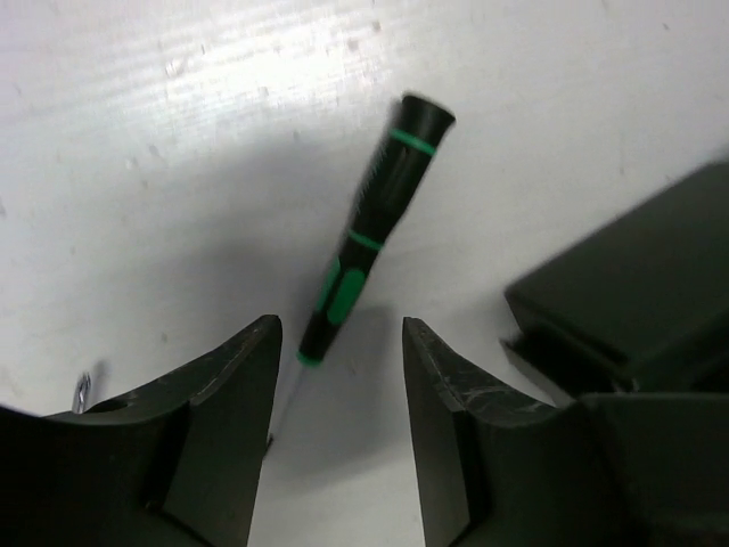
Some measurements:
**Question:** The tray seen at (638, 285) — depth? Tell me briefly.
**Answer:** The camera is 13.4 cm from the tray seen at (638, 285).

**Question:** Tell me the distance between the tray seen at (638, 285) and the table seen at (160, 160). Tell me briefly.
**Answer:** I get 15.3 cm.

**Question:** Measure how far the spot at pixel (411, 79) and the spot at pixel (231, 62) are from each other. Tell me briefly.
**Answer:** Approximately 5.8 cm.

